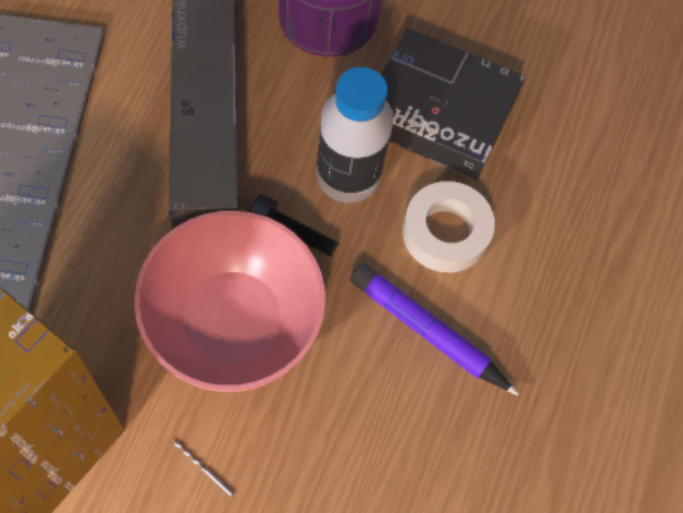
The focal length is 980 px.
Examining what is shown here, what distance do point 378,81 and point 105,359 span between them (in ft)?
0.806

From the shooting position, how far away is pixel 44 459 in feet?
1.666

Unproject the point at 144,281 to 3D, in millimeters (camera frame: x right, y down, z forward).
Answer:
(-123, 16, 603)

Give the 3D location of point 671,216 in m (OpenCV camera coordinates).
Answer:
(0.223, -0.027, 0.687)

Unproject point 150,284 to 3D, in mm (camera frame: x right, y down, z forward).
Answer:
(-121, 18, 611)

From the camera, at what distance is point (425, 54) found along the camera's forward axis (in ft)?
2.279

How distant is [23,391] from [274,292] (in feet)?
0.752

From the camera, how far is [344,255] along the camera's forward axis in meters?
0.660

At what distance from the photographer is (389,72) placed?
68.7 cm

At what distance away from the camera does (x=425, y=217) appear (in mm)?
653

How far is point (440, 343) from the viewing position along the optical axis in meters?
0.627

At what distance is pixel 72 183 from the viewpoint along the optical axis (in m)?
0.667

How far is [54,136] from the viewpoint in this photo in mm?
670

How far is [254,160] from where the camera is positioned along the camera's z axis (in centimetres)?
68.3
